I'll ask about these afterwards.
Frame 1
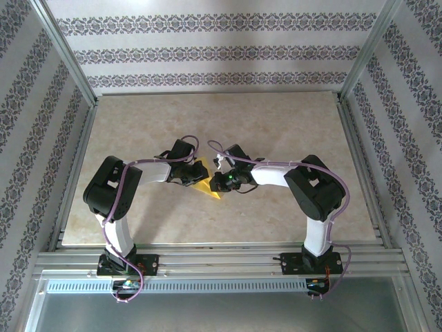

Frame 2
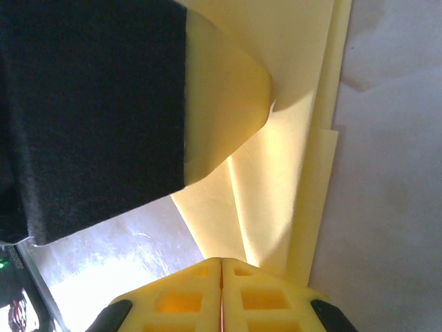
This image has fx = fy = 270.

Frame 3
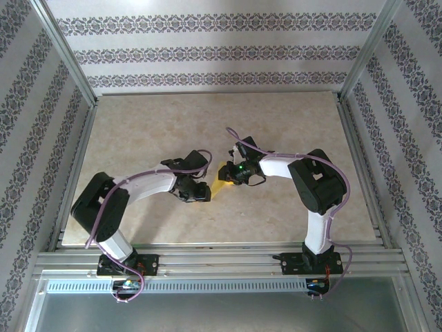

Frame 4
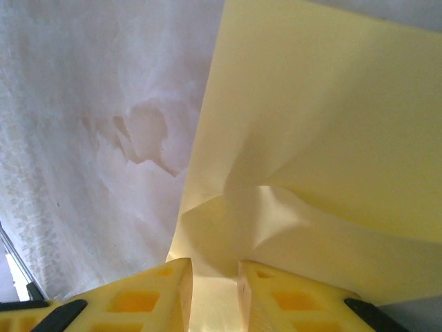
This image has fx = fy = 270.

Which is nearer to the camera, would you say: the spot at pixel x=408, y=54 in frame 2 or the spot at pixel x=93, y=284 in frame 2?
The spot at pixel x=408, y=54 in frame 2.
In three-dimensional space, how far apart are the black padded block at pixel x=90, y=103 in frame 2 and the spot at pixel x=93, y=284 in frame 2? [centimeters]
19.4 centimeters.
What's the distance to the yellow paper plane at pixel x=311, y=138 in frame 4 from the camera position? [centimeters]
6.4 centimeters.
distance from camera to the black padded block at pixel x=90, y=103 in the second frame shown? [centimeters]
4.8 centimeters.
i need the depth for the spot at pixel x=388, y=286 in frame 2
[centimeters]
7.3 centimeters.
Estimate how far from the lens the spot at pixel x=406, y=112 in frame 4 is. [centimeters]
5.1 centimeters.
